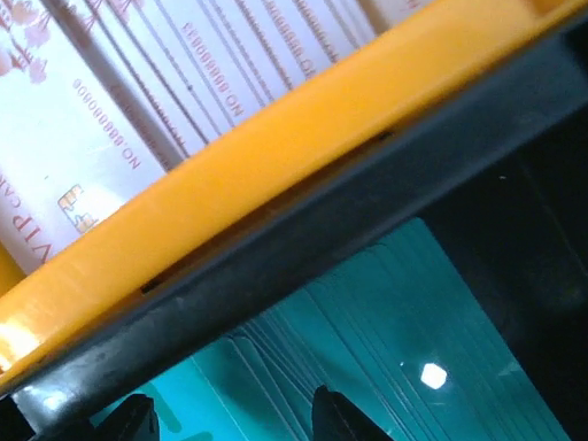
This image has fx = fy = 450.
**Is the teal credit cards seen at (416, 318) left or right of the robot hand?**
Right.

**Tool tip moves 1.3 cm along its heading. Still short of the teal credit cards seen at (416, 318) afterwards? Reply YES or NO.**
YES.

